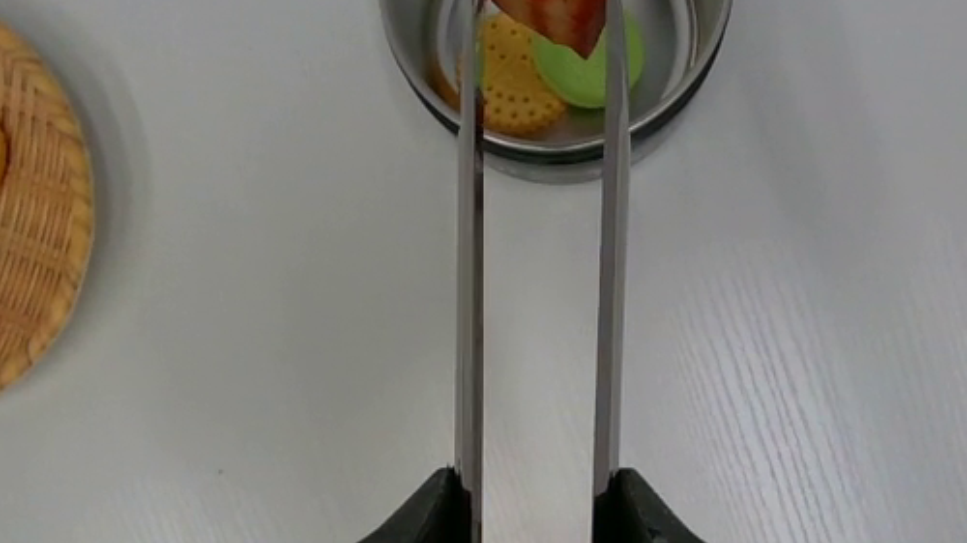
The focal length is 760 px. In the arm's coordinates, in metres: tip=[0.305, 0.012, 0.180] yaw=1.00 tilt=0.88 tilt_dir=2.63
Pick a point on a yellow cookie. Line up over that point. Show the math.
Yellow cookie: at (521, 107)
Spot straight below the gripper: (568, 425)
Gap right in the picture ≈ -0.018 m
Gap up in the picture ≈ 0.124 m
Picture right, in the arm's axes = (cos(yaw), sin(yaw)) = (cos(1.00), sin(1.00)) = (0.540, 0.841)
Picture up, in the arm's axes = (-sin(yaw), cos(yaw)) = (-0.841, 0.540)
Move = gap right × picture right + gap up × picture up = -0.018 × (0.540, 0.841) + 0.124 × (-0.841, 0.540) = (-0.114, 0.052) m
Target = tip + move = (0.305, 0.012) + (-0.114, 0.052) = (0.191, 0.064) m
Length of the move = √((-0.114)² + 0.052²) = 0.125 m
Already lined up (within 0.02 m)? 0.125 ≥ 0.02, so no
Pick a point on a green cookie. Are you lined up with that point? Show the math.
Green cookie: at (577, 78)
Spot straight below the gripper: (568, 425)
Gap right in the picture ≈ 0.005 m
Gap up in the picture ≈ 0.131 m
Picture right, in the arm's axes = (cos(yaw), sin(yaw)) = (cos(1.00), sin(1.00)) = (0.540, 0.841)
Picture up, in the arm's axes = (-sin(yaw), cos(yaw)) = (-0.841, 0.540)
Move = gap right × picture right + gap up × picture up = 0.005 × (0.540, 0.841) + 0.131 × (-0.841, 0.540) = (-0.107, 0.075) m
Target = tip + move = (0.305, 0.012) + (-0.107, 0.075) = (0.198, 0.087) m
Length of the move = √((-0.107)² + 0.075²) = 0.131 m
Lined up (within 0.02 m)? 0.131 ≥ 0.02, so no
